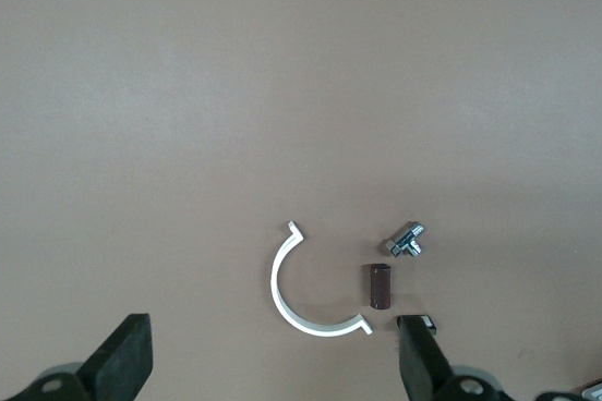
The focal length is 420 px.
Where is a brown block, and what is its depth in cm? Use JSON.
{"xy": [381, 286], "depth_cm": 60.6}
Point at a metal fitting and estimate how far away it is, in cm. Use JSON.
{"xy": [405, 242], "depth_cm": 60.5}
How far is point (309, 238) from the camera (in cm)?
62.0
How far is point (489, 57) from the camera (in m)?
0.603
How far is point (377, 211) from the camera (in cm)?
61.9
